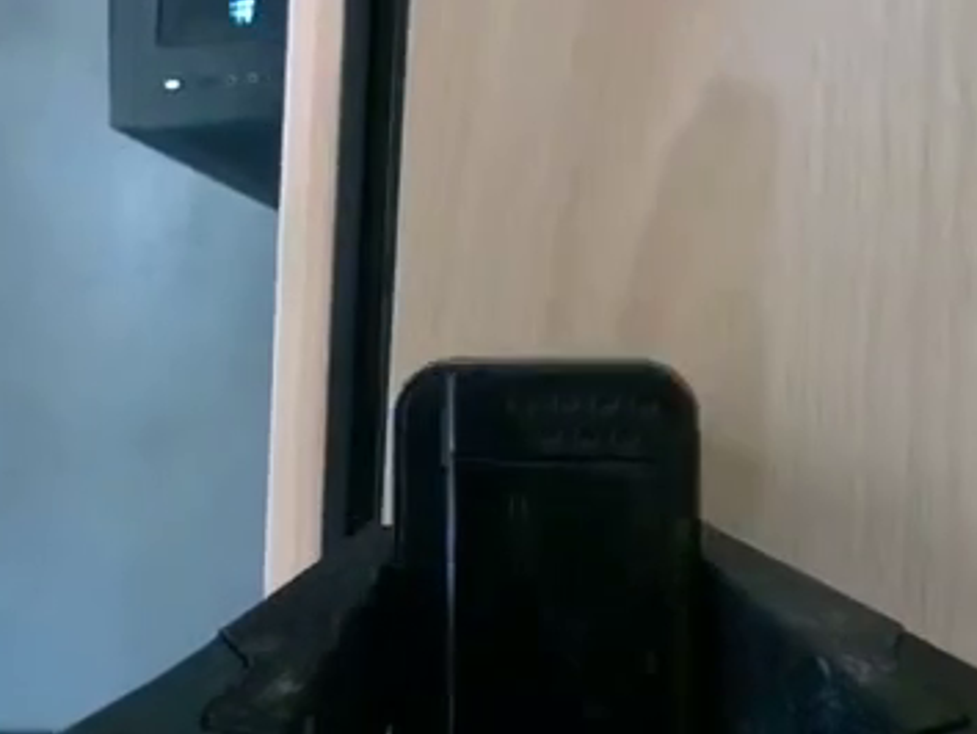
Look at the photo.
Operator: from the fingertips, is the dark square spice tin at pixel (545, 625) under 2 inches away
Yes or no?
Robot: Yes
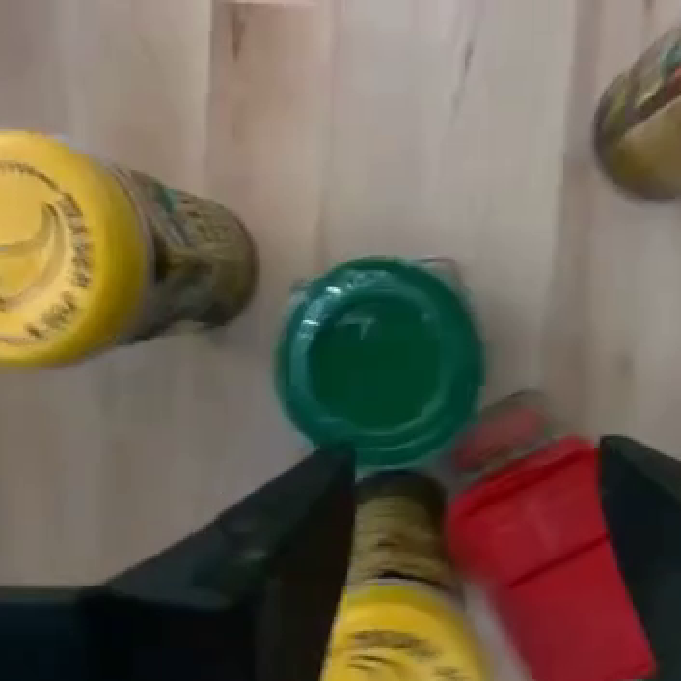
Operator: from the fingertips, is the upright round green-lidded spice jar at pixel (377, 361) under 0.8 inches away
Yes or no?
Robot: No
